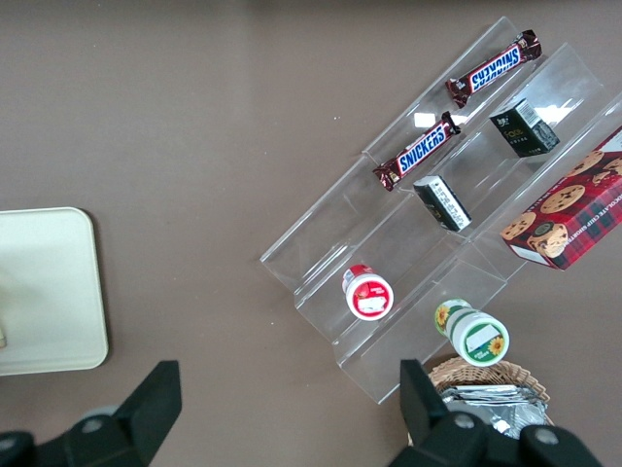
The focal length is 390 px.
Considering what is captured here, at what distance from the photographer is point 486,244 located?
0.520 metres

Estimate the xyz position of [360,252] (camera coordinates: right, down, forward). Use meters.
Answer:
(0.067, 0.034, 0.599)

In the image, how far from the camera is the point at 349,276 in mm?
445

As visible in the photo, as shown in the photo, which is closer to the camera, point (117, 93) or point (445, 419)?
point (445, 419)

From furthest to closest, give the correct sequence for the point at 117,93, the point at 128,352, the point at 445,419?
the point at 128,352 → the point at 117,93 → the point at 445,419

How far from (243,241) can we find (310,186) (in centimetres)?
13.7

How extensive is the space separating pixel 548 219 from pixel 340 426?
469 mm

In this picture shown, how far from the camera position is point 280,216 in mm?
607

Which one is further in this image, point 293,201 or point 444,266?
point 293,201

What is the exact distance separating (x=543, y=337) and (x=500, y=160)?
302mm

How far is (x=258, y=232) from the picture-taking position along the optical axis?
0.609 meters

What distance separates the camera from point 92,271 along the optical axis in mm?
601

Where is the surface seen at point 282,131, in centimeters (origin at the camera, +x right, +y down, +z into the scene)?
(-5.3, -15.1, 59.0)

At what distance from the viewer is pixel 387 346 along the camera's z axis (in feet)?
1.787

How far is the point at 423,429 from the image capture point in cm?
11.2

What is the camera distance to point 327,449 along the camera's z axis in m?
0.658

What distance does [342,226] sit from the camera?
0.608 metres

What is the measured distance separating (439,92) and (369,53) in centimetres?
12.1

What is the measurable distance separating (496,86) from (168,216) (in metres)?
0.531

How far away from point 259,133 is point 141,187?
0.198 metres

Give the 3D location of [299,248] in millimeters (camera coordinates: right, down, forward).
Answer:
(-27, 28, 612)

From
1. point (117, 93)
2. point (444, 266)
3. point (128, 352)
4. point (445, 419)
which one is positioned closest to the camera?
point (445, 419)

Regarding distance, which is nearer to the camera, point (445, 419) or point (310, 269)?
point (445, 419)
